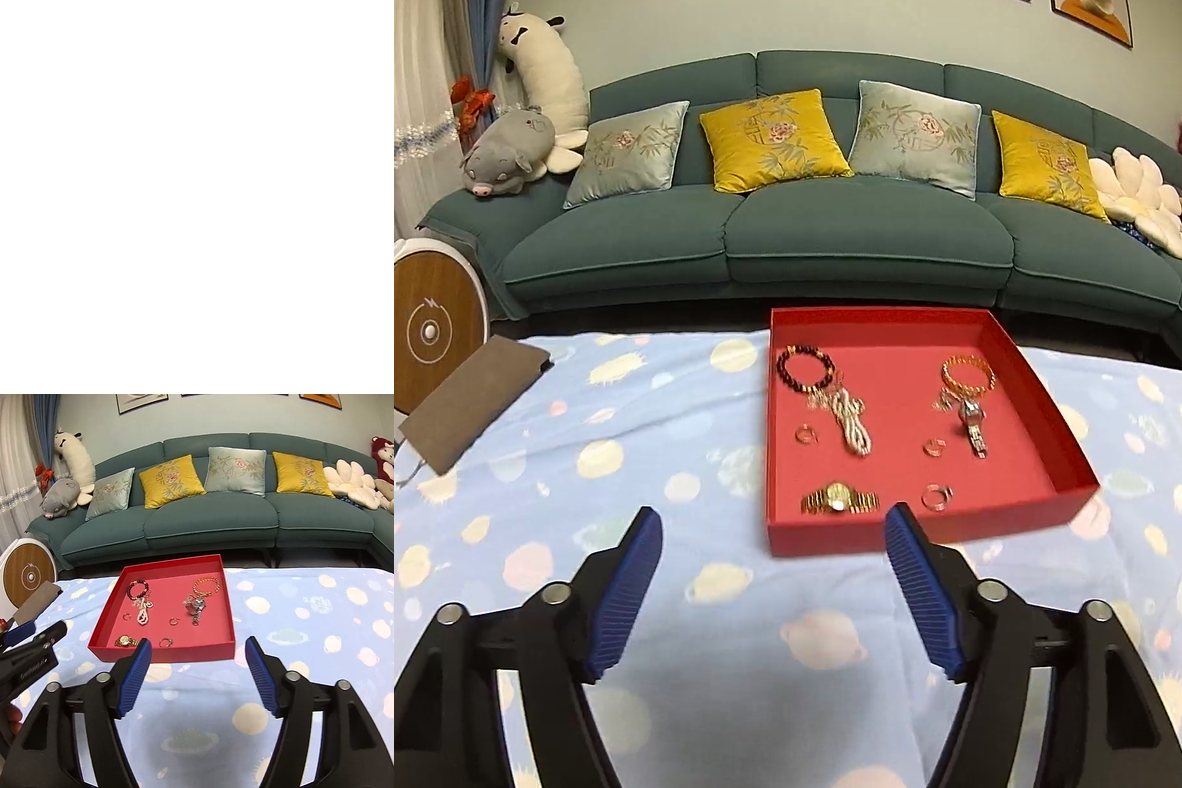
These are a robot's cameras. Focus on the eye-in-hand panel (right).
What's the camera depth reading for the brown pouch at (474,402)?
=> 363 mm
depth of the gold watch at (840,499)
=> 268 mm
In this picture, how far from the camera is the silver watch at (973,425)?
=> 321 mm
